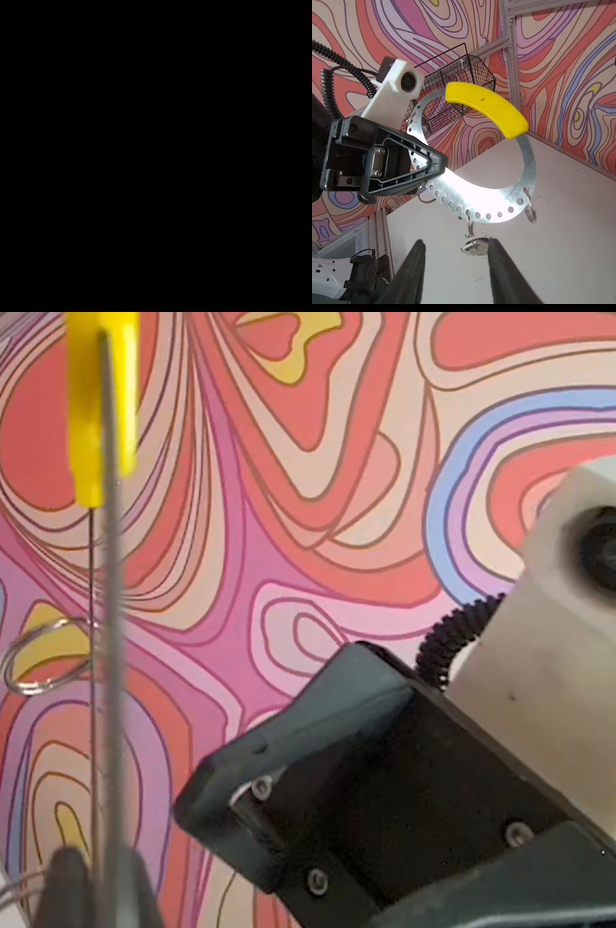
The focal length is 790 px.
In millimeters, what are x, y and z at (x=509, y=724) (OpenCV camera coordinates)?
(49, 23, 242)

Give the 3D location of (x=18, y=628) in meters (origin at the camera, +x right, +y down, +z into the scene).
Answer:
(-0.328, 0.014, 0.865)

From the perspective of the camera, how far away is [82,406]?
4.19 inches

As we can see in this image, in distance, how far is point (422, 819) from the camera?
0.759ft

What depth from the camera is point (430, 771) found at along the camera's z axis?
0.23 metres

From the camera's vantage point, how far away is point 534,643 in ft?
0.75

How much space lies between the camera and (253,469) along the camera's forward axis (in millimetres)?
826

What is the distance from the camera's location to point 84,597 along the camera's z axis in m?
0.85

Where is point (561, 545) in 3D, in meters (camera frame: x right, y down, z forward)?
(0.055, -0.018, 0.205)

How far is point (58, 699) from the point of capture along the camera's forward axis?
2.827 feet

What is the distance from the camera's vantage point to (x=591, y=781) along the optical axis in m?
0.23

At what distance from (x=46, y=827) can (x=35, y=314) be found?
0.54m

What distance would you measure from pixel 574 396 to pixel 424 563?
19.7cm

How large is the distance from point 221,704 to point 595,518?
0.67 m

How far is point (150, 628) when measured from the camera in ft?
2.78
